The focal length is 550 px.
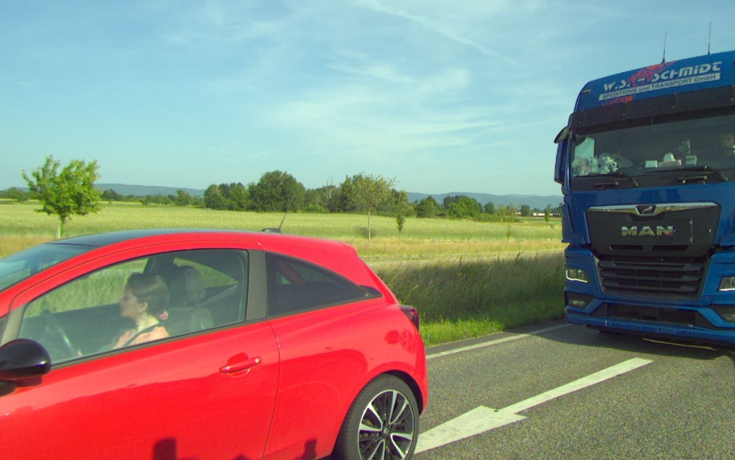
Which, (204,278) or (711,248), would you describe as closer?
(204,278)

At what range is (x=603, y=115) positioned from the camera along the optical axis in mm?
7561

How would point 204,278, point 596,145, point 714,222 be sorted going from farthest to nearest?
point 596,145 → point 714,222 → point 204,278

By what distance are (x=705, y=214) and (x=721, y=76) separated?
1617 mm

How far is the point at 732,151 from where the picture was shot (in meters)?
6.97

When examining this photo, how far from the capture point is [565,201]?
25.8 ft

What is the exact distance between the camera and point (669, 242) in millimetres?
6942

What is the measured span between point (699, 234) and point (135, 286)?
6.41 metres

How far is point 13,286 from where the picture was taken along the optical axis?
6.79 feet

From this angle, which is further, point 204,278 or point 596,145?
point 596,145

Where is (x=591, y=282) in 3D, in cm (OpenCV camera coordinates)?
(302, 68, 751)

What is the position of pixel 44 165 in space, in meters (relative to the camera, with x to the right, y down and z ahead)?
(-14.42, -2.78, 24.61)

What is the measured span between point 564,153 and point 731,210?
7.83 feet

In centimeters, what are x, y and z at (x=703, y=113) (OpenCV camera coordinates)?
(406, -136, 673)

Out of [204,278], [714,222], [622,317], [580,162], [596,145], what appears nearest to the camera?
[204,278]

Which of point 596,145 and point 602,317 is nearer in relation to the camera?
point 602,317

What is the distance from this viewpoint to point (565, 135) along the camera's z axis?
26.7ft

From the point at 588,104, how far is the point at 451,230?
50.8 metres

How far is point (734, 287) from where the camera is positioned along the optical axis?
6.39 meters

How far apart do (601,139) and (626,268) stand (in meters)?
2.34

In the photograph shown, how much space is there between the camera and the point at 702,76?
6780 mm

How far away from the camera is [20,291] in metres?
2.12

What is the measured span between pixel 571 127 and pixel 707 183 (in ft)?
6.05
